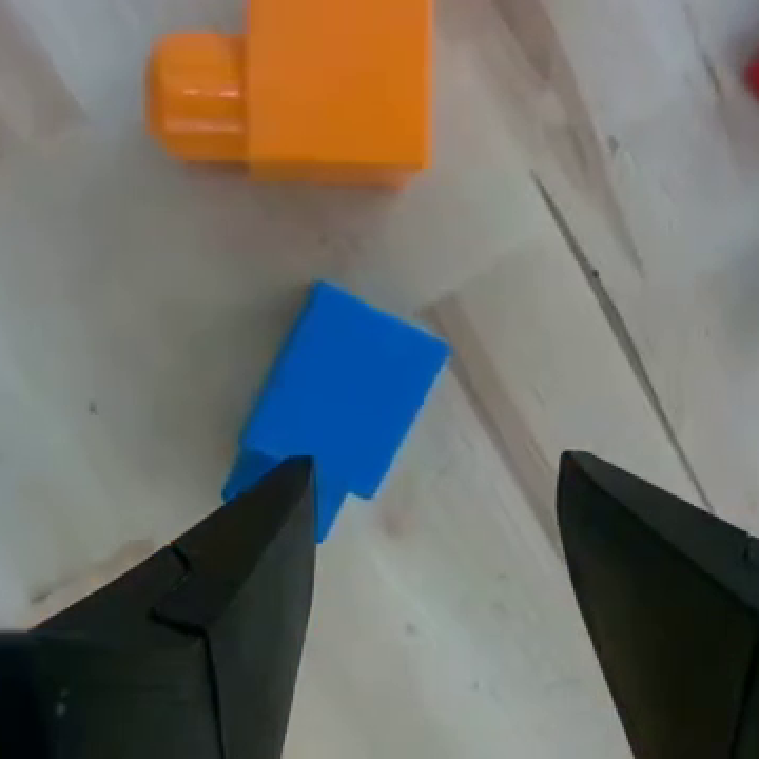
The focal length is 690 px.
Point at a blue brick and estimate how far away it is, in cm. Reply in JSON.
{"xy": [340, 401], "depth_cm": 14.5}
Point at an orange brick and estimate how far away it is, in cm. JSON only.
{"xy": [310, 85], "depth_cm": 13.7}
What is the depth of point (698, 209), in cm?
18.4
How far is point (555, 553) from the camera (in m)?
0.19
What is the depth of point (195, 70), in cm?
13.7
